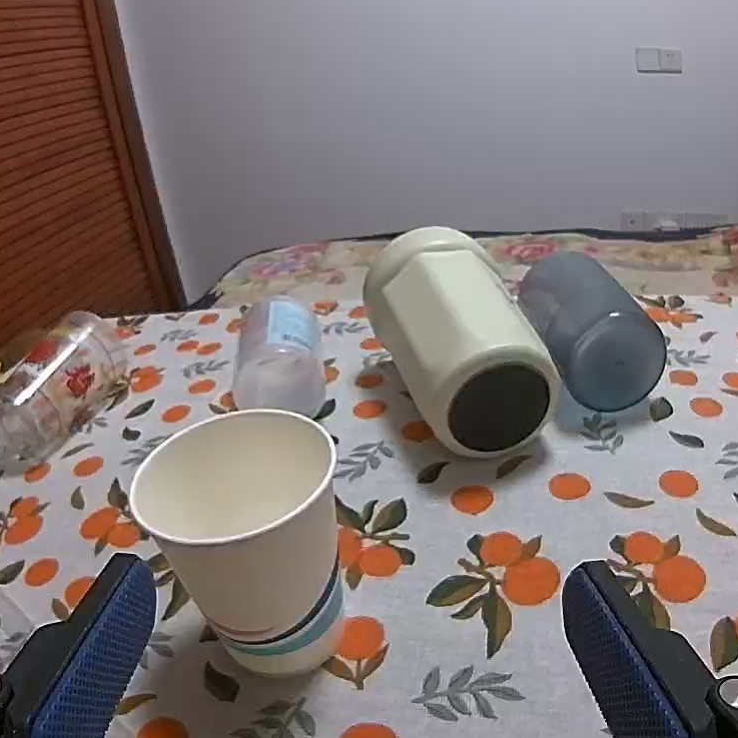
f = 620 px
### Which way must the camera pan, left or right, for the white paper cup to leave the frame without ever passing the middle?
1) left
2) right
2) right

### Which side edge of the image is the white paper cup not close to, left or right?
1) right
2) left
1) right

